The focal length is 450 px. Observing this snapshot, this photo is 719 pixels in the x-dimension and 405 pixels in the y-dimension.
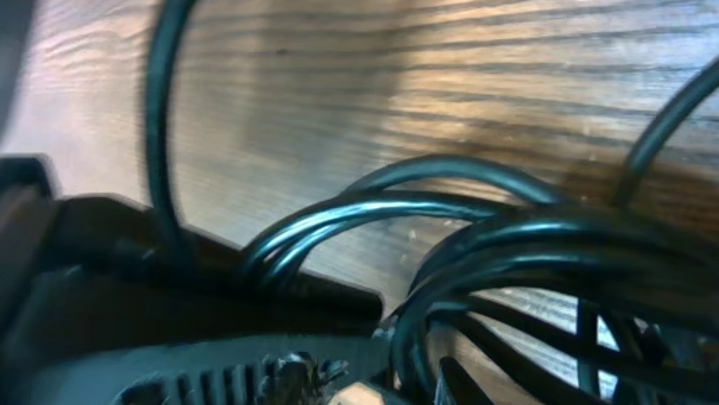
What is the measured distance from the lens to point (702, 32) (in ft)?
0.228

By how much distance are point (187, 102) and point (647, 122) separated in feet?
0.632

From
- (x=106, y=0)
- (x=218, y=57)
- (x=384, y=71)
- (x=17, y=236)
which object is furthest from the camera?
(x=106, y=0)

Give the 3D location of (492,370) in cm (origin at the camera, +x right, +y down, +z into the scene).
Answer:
(3.9, 4.9, 12.9)

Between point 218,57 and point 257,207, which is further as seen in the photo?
point 257,207

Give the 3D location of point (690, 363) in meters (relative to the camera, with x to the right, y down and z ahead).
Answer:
(0.057, 0.028, 0.074)

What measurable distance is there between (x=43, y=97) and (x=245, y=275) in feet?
1.471

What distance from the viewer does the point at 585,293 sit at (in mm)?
77

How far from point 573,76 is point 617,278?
0.040 m

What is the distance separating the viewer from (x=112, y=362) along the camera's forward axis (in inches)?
3.05

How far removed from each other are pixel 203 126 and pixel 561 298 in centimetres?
17.2

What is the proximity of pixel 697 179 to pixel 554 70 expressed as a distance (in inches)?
1.29

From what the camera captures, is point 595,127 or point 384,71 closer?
point 595,127

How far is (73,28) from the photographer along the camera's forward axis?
11.93 inches

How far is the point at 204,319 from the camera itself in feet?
0.300

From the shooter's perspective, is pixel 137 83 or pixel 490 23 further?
pixel 137 83

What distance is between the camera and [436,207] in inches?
3.70

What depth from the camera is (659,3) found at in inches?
2.85

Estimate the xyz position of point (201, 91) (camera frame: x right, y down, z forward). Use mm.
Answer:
(-69, -48, 203)

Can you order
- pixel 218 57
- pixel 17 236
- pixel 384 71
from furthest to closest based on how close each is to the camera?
pixel 218 57
pixel 384 71
pixel 17 236

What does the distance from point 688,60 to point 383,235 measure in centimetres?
9.3

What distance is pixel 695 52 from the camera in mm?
71

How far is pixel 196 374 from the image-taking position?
8.8cm
